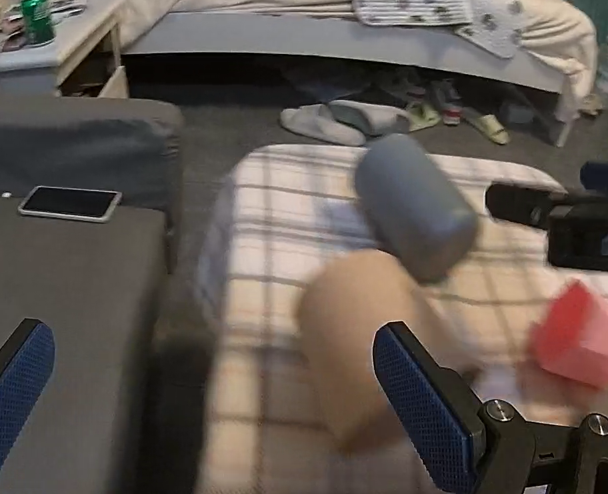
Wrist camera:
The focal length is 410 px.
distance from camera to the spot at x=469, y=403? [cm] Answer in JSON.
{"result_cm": 8.2}

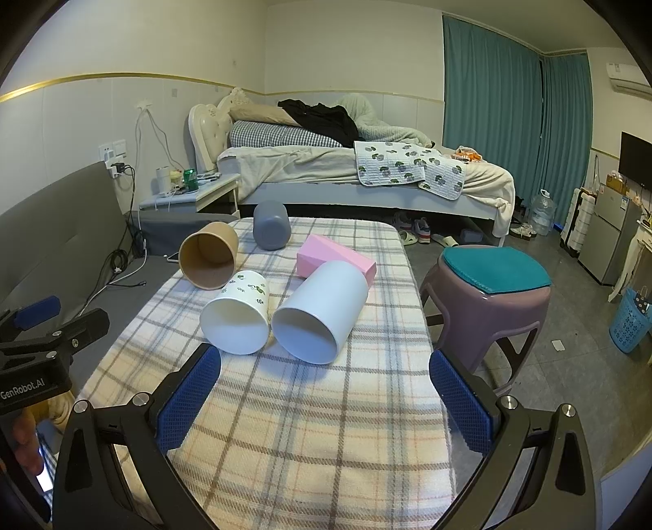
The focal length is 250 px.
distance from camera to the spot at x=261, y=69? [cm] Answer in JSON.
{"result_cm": 210.6}

